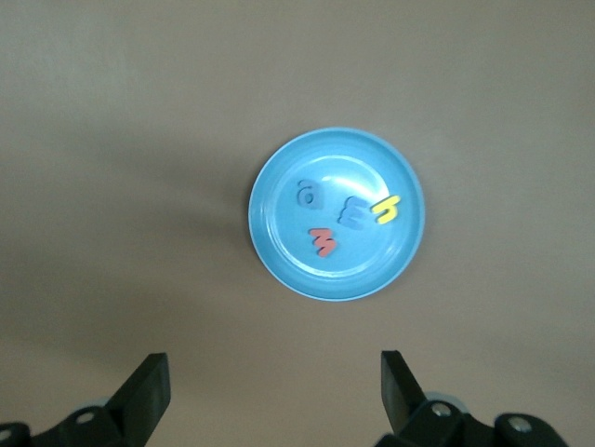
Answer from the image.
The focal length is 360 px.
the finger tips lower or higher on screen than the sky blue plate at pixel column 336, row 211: Lower
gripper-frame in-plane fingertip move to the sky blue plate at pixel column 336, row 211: Right: 5.6 centimetres; up: 4.5 centimetres
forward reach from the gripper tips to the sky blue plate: 26.6 centimetres
